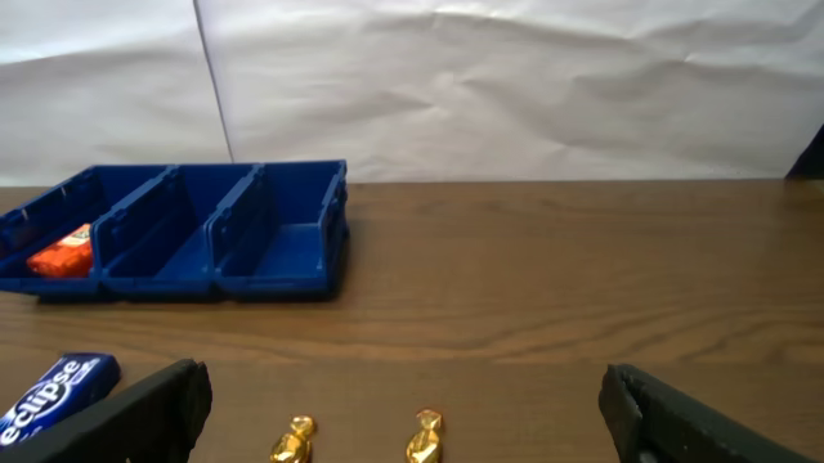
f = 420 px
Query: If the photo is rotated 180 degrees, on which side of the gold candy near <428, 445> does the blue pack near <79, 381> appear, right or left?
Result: right
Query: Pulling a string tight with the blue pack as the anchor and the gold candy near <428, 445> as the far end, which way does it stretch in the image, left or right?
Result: right
